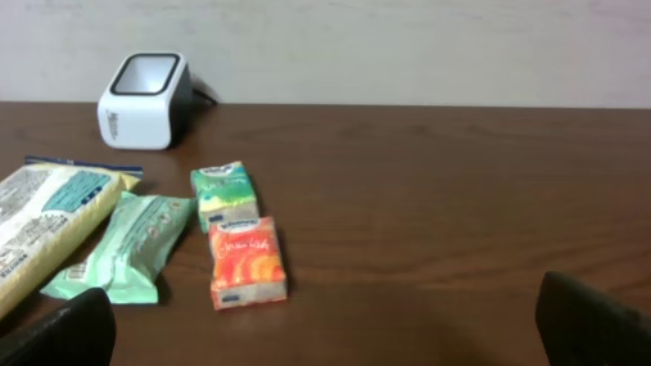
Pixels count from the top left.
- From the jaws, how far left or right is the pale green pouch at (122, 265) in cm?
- Left: 14 centimetres
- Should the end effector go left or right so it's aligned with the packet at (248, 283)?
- Left
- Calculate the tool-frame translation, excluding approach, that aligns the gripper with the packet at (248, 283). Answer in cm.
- Left: 5 centimetres, down: 12 centimetres
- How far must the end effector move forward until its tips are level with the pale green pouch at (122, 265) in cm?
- 16 centimetres
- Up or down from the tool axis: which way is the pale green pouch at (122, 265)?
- Down
